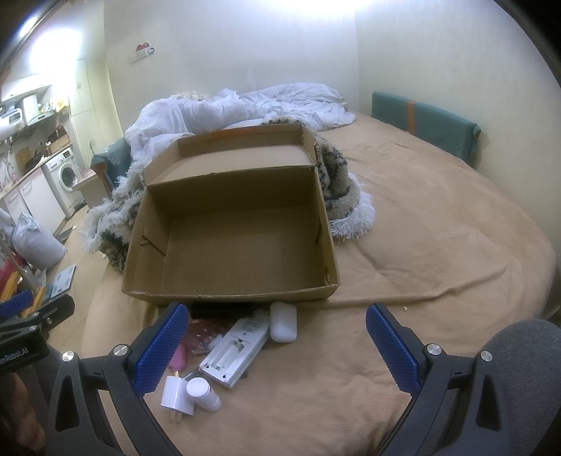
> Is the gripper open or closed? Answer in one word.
Open
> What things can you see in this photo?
There is an open brown box, several small items, rumpled white bedding, a tan sheet, a front-loading washing machine and a gripper with blue fingers.
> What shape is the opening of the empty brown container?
Roughly rectangular
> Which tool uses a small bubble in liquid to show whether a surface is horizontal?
A spirit level
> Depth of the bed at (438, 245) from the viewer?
355 mm
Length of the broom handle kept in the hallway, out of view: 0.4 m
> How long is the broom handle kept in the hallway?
The broom handle is 0.4 m long.
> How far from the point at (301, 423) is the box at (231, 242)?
303 mm
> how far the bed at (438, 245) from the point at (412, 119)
1071 mm
